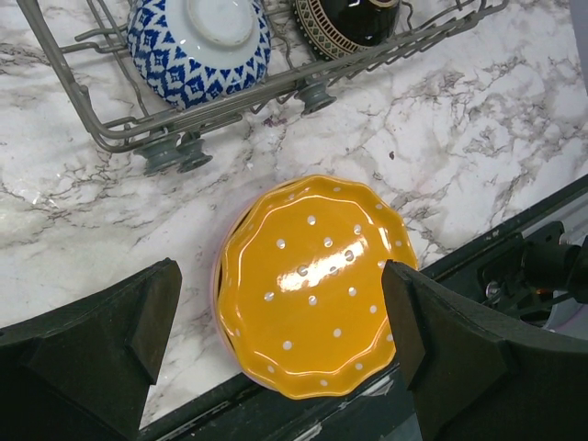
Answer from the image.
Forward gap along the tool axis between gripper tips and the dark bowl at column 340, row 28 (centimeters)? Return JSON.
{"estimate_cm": 26.2}
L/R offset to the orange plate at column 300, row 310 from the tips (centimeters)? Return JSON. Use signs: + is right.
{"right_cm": 1.0}
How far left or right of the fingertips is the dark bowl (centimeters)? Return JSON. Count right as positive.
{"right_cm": 4.6}
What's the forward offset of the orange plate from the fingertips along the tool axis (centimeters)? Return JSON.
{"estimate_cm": 6.8}
